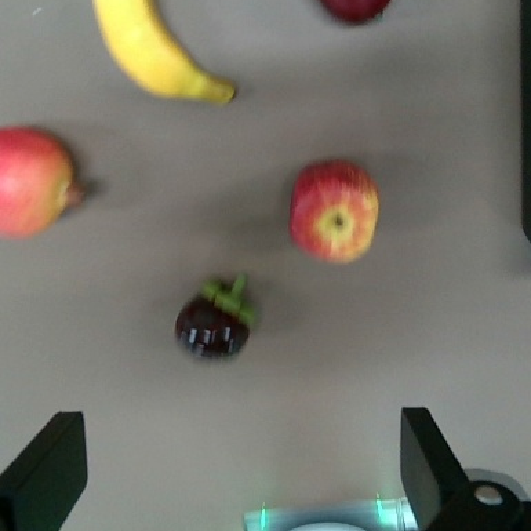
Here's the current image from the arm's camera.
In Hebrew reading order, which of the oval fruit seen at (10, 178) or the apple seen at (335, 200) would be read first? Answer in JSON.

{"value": "the apple"}

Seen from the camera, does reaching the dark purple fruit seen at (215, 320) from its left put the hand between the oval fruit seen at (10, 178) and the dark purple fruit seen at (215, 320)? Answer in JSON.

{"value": "yes"}

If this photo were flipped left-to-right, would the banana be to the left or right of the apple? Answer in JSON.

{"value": "right"}

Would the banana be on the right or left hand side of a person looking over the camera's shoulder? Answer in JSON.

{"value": "left"}

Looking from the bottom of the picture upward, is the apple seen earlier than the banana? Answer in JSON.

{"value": "yes"}

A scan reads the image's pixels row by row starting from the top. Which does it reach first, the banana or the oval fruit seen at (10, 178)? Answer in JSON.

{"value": "the banana"}

